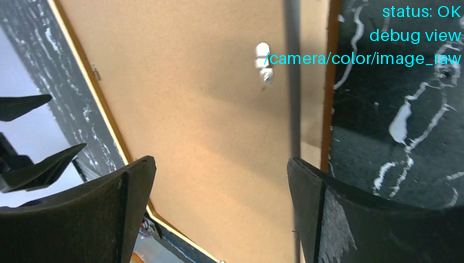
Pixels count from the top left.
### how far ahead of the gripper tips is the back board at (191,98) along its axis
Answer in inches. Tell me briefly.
3.8 inches or so.

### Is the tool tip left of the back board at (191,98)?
no

